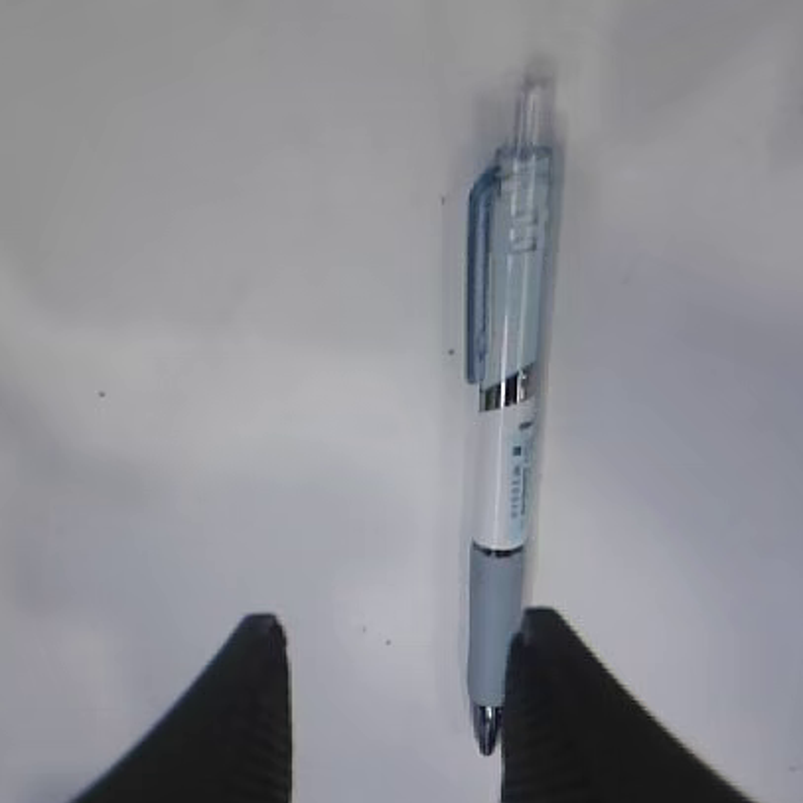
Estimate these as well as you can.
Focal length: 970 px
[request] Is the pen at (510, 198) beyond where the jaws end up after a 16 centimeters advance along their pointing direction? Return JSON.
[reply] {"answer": false}
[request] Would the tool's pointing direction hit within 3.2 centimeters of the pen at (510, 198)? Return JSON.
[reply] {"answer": false}
